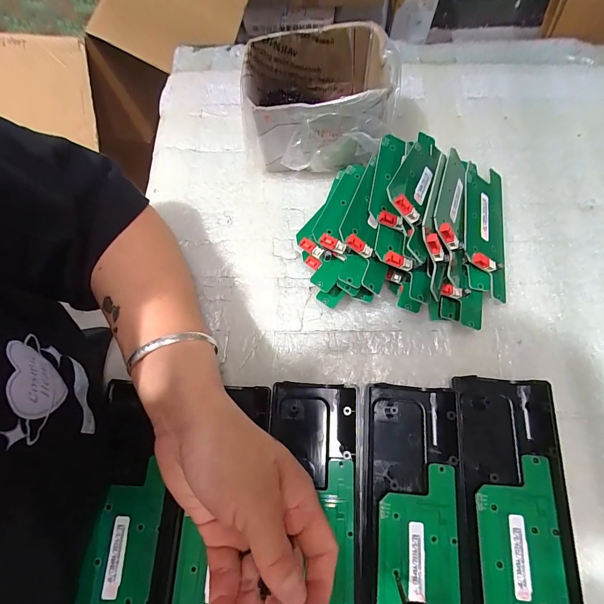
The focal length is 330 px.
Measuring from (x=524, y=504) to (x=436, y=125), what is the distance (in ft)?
1.208

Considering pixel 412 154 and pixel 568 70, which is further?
pixel 568 70

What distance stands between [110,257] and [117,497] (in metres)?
0.177

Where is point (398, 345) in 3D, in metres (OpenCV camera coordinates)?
(0.083, 0.037, 0.283)

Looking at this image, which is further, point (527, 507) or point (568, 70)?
point (568, 70)

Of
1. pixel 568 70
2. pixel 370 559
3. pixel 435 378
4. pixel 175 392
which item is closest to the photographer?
pixel 175 392

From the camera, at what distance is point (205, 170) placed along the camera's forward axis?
34.5cm

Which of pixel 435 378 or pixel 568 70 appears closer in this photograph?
pixel 435 378

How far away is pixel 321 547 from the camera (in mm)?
186

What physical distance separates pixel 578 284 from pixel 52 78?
0.841m

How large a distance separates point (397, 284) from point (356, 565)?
8.42 inches

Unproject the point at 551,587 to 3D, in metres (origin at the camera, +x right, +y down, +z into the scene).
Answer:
(0.167, 0.191, 0.220)

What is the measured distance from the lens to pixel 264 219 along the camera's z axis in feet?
1.069

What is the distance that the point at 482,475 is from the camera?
9.65 inches

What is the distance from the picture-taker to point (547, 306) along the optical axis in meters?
0.290

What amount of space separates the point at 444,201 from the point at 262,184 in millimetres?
176

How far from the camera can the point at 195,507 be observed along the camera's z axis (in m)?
0.187

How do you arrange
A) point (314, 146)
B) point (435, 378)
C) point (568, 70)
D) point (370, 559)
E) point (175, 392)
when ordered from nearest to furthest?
point (175, 392), point (370, 559), point (435, 378), point (314, 146), point (568, 70)

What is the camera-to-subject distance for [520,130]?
13.91 inches

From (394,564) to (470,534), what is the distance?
57 mm

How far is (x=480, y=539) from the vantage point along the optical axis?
228 mm

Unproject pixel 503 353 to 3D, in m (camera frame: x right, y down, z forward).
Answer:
(0.171, 0.044, 0.279)

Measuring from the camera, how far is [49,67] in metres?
0.579
